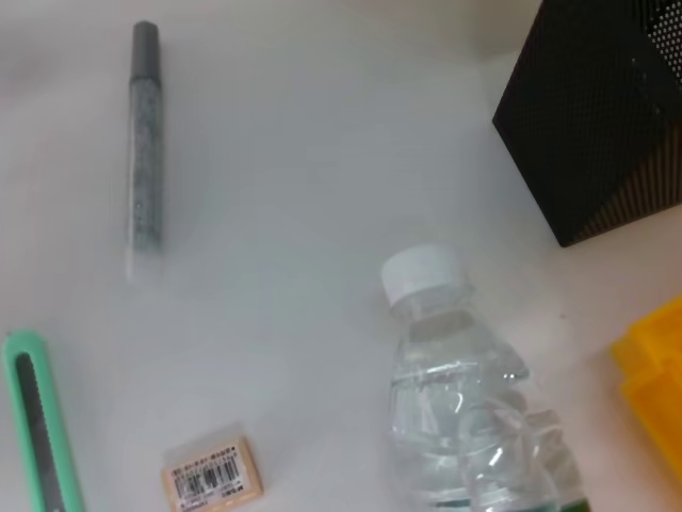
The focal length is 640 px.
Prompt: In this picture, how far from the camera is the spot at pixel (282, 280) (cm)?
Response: 27.1 cm

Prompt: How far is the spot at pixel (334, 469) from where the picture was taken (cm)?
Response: 24.4 cm

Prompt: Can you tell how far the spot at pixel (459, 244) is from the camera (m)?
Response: 0.280 m

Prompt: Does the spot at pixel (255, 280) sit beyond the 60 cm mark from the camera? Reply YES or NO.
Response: NO

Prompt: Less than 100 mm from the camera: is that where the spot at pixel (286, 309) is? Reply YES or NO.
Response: NO

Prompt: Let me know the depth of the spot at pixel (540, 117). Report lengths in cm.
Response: 26.0 cm

